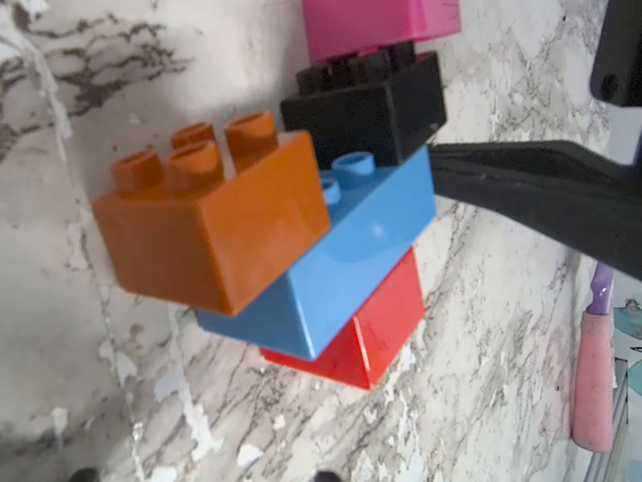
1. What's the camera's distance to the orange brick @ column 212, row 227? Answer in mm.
roughly 75 mm
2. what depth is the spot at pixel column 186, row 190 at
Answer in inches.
roughly 3.1 in
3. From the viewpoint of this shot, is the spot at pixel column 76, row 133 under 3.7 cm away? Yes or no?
no
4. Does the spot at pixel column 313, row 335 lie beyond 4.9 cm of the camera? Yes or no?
yes
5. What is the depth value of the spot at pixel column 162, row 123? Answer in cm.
roughly 10.3 cm
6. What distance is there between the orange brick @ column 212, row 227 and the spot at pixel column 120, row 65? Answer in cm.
roughly 4.3 cm
